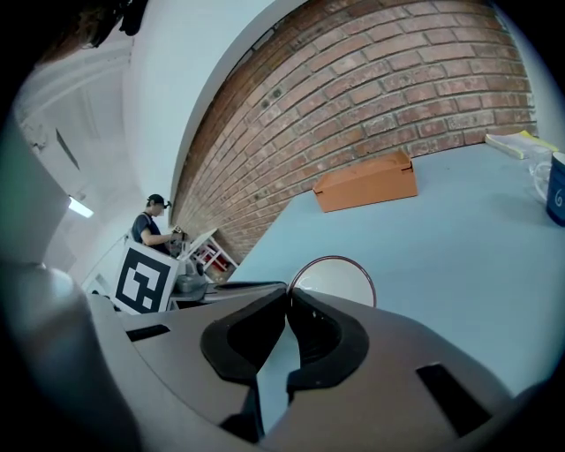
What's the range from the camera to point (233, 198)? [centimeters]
94.1 cm

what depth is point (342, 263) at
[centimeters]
11.4 cm

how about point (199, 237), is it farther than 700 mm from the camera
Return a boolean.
True

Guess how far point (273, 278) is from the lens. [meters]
0.276 m

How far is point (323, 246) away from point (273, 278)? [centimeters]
12.8 cm

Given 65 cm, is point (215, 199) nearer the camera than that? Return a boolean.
False

